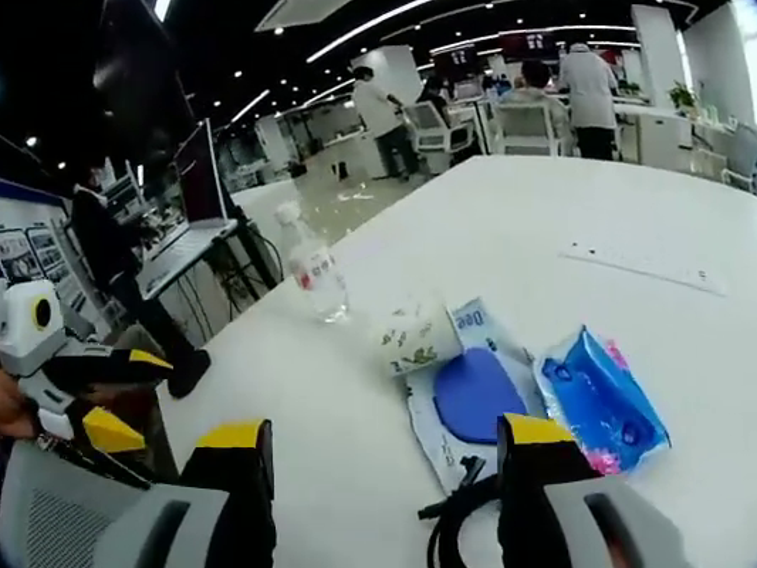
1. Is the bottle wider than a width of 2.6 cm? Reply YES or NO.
YES.
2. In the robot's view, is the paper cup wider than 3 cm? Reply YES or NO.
YES.
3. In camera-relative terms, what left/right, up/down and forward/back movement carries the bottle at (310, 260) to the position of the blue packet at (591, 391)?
Right 26.4 cm, then down 12.3 cm, then back 17.9 cm.
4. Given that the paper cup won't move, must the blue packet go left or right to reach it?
Left.
